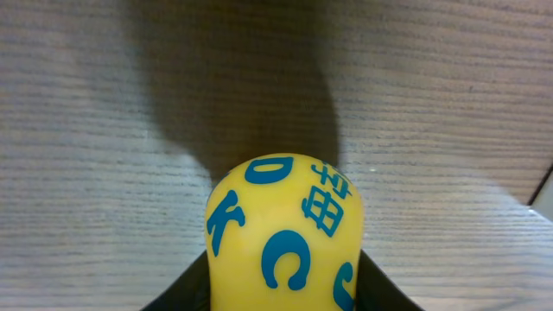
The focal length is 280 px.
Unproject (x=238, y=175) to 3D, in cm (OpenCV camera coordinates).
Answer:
(-1.2, 0.6, 8.3)

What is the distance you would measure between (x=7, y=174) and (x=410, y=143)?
0.517 feet

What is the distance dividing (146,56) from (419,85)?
0.098 m

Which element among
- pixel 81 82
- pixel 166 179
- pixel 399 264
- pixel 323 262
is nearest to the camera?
pixel 323 262

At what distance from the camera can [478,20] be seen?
9.8 centimetres

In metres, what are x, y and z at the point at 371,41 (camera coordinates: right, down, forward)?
(0.032, -0.040, 0.097)

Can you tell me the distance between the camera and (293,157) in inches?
3.49

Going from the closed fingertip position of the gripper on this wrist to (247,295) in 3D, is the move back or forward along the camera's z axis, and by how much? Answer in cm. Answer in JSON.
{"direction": "back", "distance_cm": 3.3}

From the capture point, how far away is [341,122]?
0.110m

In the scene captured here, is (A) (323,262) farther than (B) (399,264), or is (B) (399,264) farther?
(B) (399,264)

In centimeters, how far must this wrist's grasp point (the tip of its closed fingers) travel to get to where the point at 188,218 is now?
4.7

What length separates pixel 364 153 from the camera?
11.8 cm

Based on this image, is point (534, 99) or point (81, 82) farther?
point (534, 99)

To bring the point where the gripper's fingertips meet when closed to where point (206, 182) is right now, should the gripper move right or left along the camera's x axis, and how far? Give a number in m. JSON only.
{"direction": "left", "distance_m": 0.029}

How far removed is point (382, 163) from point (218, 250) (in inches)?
3.23

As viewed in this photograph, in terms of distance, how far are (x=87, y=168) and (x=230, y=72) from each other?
2.58 inches

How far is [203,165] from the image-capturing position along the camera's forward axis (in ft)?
0.365

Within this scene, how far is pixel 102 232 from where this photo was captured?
4.72 inches

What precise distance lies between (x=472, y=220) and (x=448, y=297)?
62 mm

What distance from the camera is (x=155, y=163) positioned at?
4.26 inches

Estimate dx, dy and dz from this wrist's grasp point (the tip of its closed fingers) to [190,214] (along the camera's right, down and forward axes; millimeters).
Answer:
(-37, -8, 26)

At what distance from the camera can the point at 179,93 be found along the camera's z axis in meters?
0.097

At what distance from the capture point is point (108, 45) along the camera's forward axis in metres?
0.088

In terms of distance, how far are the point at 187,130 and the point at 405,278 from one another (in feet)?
0.473

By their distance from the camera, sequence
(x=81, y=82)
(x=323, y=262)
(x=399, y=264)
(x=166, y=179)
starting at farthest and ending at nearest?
(x=399, y=264), (x=166, y=179), (x=81, y=82), (x=323, y=262)

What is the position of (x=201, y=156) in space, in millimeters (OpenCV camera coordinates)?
(-30, 0, 109)

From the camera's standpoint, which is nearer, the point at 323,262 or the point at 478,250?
the point at 323,262
